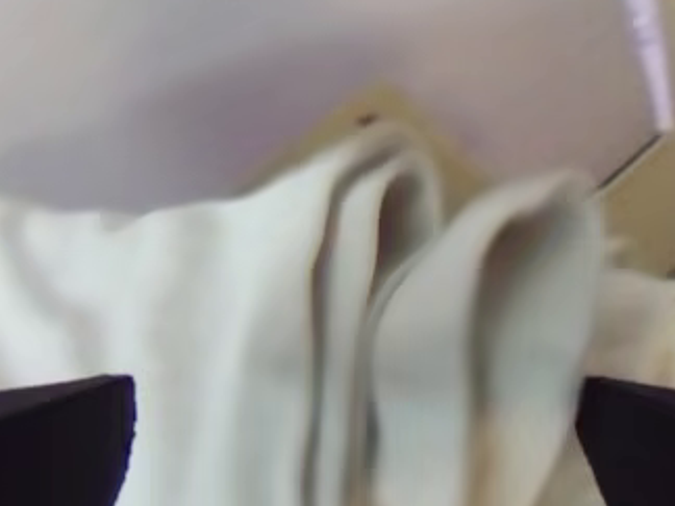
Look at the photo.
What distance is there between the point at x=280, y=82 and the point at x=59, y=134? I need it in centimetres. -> Looks like 15.0 cm.
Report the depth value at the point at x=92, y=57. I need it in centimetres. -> I'd say 39.6 cm.
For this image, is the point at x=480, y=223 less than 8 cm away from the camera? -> No
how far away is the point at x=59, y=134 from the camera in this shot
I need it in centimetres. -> I'd say 41.5 cm.
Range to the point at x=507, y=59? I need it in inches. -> Approximately 21.8 in.
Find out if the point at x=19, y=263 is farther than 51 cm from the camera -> No
